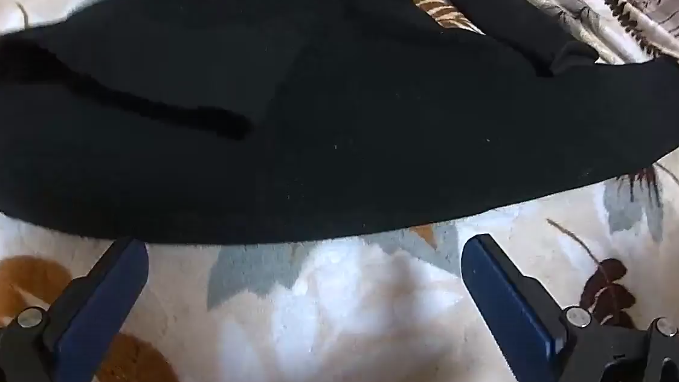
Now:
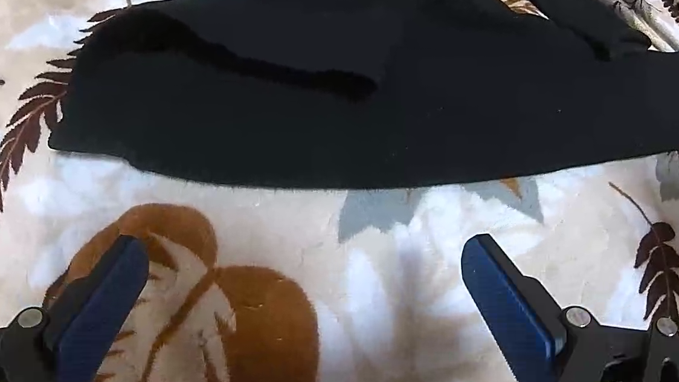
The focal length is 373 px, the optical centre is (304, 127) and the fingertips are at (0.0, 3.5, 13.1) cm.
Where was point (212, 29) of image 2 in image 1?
[84, 59]
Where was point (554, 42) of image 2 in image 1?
[487, 59]
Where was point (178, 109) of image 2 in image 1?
[47, 150]
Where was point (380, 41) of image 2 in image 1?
[266, 69]
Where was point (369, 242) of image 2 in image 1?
[243, 308]
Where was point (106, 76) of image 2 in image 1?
out of view
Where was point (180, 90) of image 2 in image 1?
[51, 128]
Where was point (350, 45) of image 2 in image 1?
[229, 74]
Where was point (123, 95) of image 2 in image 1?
out of view
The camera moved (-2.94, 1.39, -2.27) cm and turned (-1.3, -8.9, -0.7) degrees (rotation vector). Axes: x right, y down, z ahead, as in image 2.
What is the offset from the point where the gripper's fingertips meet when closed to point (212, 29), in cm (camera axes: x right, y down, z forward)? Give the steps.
Same point in image 1: (84, 59)
Lens distortion: too large to triangulate
Estimated depth ≈ 18.2 cm
Right of the camera ≈ -4.7 cm
Down from the camera ≈ -5.0 cm
From the fingertips = (right, down, depth) - fingertips = (-4.7, -5.0, 18.2) - (0.0, 3.5, 13.1) = (-4.7, -8.5, 5.1) cm
Is that point where the fingertips would close? no
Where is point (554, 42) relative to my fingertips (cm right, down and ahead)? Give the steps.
Same point in image 1: (487, 59)
Lens distortion: too large to triangulate
Estimated depth ≈ 22.0 cm
Right of the camera ≈ 18.0 cm
Down from the camera ≈ -6.1 cm
From the fingertips = (right, down, depth) - fingertips = (18.0, -6.1, 22.0) - (0.0, 3.5, 13.1) = (18.0, -9.6, 8.9) cm
Is that point where the fingertips would close? no
